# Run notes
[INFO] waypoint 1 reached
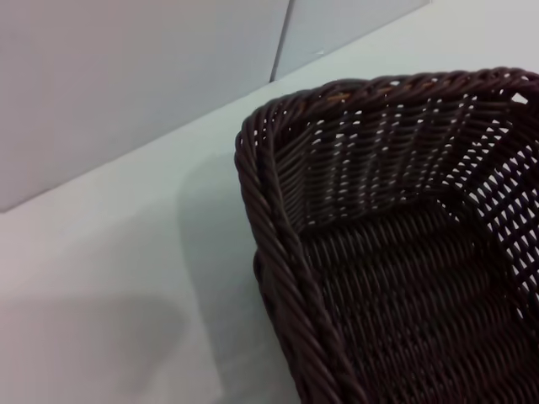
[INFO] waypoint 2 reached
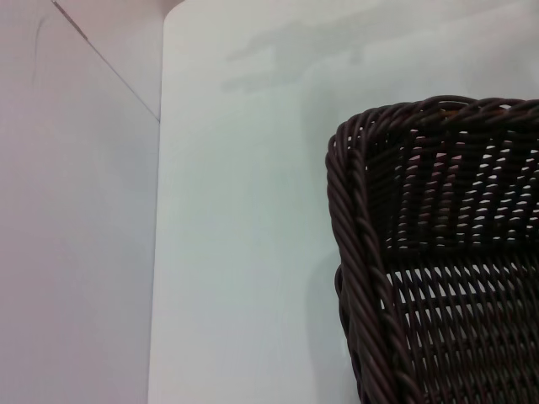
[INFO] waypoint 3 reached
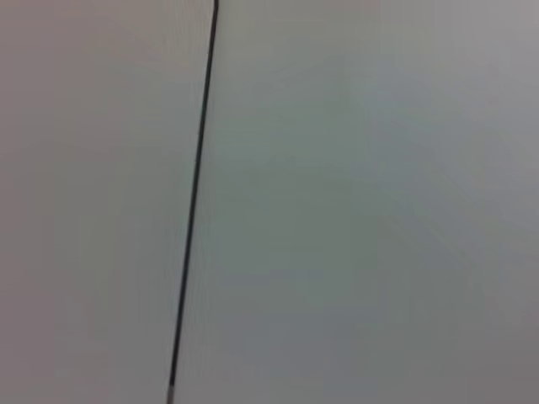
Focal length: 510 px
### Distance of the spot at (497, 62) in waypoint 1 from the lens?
Roughly 529 millimeters from the viewpoint.

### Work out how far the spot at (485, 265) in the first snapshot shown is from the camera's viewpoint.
Looks like 413 millimeters.

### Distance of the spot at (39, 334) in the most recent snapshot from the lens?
It's about 331 millimeters away.

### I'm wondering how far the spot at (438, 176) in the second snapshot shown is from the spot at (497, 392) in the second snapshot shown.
That's roughly 145 millimeters.

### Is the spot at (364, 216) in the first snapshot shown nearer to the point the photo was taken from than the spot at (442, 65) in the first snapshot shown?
Yes.

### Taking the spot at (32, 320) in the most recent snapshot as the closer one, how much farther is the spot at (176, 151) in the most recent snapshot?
Something like 52 millimeters.

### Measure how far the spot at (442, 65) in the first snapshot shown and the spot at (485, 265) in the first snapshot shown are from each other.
About 217 millimeters apart.

